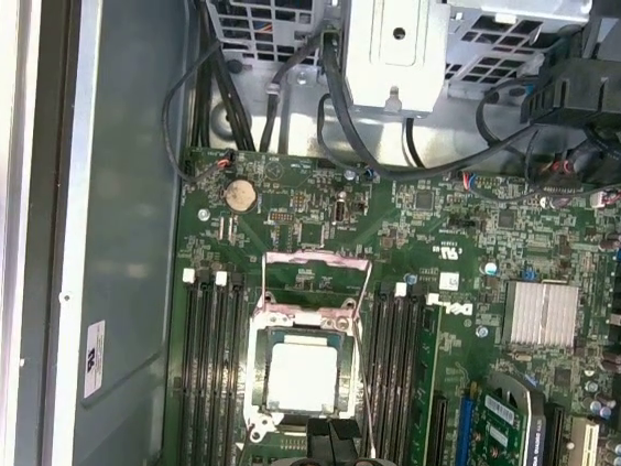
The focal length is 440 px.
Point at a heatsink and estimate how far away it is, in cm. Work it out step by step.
Location: (544, 312)
Endpoints: (504, 312), (576, 316)
Size in the image = sqrt((576 - 504)^2 + (316 - 312)^2) = 72 px
Actual size: about 4.9 cm
Depth = focal length * actual size / size in the image = 440 * 4.9 / 72 = 29.9 cm
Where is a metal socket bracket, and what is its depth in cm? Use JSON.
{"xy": [315, 288], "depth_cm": 29.9}
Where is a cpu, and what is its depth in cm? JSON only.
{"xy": [304, 375], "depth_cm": 29.2}
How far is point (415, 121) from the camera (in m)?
0.309
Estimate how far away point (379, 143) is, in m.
0.309
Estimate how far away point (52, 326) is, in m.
0.144
